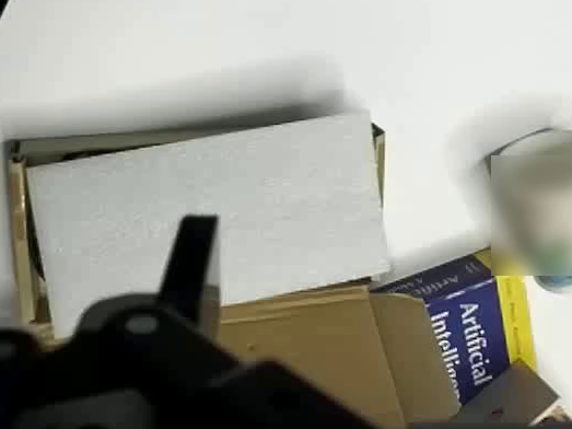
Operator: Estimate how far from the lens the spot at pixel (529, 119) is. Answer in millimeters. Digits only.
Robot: 661
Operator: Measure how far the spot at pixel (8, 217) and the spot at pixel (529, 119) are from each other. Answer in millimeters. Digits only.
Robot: 417
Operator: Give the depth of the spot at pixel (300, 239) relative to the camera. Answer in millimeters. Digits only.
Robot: 551
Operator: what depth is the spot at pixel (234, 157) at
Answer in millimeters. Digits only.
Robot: 538
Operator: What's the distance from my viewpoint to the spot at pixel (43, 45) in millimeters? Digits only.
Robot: 532
